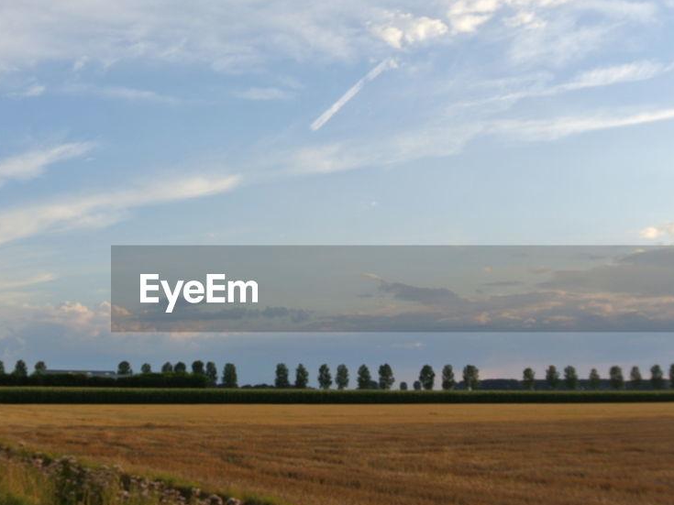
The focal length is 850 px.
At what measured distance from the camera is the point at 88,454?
23824 mm

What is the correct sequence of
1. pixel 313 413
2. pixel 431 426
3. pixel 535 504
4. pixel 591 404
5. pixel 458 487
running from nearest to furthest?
1. pixel 535 504
2. pixel 458 487
3. pixel 431 426
4. pixel 313 413
5. pixel 591 404

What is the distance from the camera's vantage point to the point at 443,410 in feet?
213

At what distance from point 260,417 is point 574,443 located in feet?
91.9

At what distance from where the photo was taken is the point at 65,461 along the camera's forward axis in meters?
16.4

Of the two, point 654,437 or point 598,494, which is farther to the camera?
point 654,437

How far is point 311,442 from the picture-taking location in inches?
1162

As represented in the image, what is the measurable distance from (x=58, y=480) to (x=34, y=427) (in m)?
25.6

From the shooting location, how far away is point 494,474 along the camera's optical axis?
61.7 feet

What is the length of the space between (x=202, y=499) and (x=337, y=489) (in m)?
3.01

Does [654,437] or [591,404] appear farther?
[591,404]

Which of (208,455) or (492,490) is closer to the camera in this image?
(492,490)

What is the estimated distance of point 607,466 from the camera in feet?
64.2

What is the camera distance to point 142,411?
62.7 m

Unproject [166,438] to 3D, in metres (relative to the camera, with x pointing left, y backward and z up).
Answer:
(6.52, -31.77, -7.13)

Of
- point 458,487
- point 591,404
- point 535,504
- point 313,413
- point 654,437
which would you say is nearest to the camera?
point 535,504

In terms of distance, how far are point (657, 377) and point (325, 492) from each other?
6593 centimetres

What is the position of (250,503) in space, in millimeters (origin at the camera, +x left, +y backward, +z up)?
(1421, -13727, -4149)

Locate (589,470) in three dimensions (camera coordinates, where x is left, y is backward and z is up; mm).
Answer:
(-5560, -18891, -4846)

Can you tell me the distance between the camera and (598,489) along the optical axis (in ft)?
51.3

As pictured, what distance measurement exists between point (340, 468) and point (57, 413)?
39653 mm

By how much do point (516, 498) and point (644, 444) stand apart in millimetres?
11966

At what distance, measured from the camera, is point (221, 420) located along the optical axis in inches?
1883
